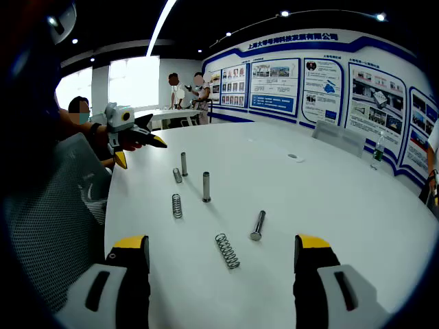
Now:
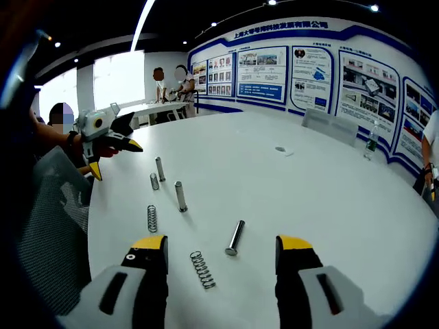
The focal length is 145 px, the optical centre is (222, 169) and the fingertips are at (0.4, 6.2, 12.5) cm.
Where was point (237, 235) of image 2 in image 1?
[260, 222]
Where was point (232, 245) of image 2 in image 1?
[256, 230]
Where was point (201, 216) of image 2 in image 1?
[224, 207]
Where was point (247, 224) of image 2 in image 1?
[267, 215]
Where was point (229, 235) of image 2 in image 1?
[252, 222]
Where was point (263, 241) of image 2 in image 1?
[282, 230]
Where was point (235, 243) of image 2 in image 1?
[259, 229]
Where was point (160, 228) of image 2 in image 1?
[184, 215]
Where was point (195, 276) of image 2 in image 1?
[221, 257]
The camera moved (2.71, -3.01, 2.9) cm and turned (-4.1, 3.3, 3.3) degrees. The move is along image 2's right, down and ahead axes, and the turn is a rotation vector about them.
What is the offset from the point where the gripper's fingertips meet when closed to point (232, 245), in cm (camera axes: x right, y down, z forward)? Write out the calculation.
Match in image 1: (256, 230)
Lens distortion: too large to triangulate
Estimated depth ≈ 17.2 cm
Right of the camera ≈ 1.3 cm
Down from the camera ≈ 10.1 cm
Offset = (right, down, depth) − fingertips = (1.3, 10.1, 17.2) − (0.4, 6.2, 12.5) = (0.9, 3.9, 4.7) cm
Between the fingers? no
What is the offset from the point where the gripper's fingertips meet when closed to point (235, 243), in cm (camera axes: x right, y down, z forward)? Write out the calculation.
Match in image 1: (259, 229)
Lens distortion: too large to triangulate
Estimated depth ≈ 17.6 cm
Right of the camera ≈ 1.8 cm
Down from the camera ≈ 10.0 cm
Offset = (right, down, depth) − fingertips = (1.8, 10.0, 17.6) − (0.4, 6.2, 12.5) = (1.4, 3.8, 5.1) cm
Between the fingers? no
